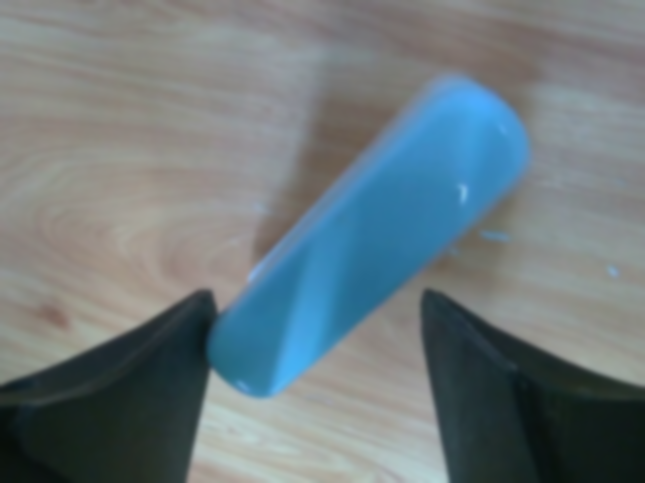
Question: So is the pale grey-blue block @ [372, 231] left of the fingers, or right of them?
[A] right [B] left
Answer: [A] right

